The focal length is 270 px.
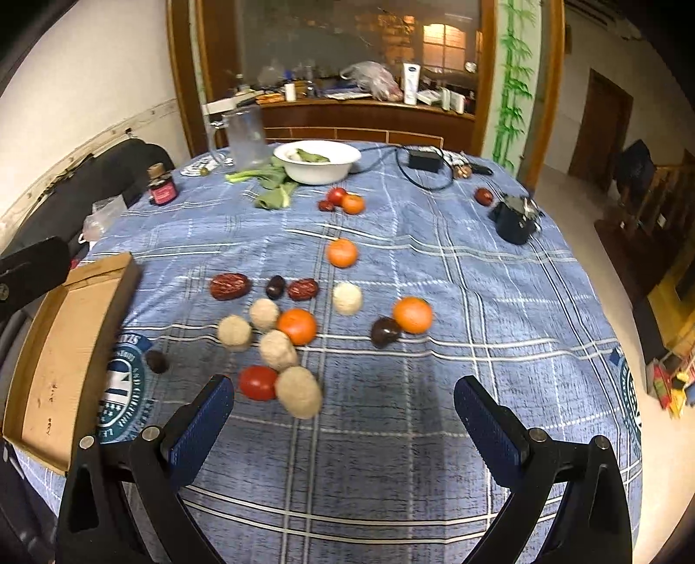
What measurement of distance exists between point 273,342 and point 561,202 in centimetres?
325.3

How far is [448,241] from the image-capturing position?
1.087 ft

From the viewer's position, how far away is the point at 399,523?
0.431 feet

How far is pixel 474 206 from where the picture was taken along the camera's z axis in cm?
39.3

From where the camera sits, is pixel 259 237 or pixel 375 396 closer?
pixel 375 396

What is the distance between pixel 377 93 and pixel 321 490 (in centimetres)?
105.5

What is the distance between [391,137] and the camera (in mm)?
833

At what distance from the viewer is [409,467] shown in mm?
161

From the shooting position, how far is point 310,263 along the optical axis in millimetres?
306

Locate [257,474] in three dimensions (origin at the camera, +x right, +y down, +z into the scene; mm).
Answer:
(-63, 129, 159)

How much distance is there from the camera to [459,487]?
0.14 m

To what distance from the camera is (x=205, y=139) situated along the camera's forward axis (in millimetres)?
1244

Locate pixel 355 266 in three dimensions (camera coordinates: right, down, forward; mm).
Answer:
(13, -37, 302)

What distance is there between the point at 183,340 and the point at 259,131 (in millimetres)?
419

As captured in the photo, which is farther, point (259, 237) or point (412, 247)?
point (259, 237)

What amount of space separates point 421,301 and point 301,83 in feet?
3.69

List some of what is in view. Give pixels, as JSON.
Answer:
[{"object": "empty shallow cardboard box", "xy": [64, 346]}]

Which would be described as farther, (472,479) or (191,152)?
(191,152)
